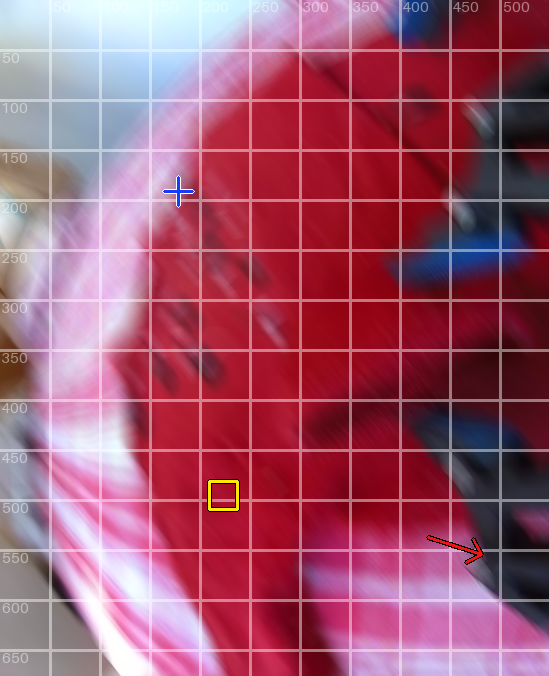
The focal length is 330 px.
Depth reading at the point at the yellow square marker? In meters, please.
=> 0.181
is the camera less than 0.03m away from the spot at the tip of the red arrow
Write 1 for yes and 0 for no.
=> 0
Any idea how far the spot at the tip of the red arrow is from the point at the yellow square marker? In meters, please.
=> 0.156
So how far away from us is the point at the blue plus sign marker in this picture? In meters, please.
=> 0.356
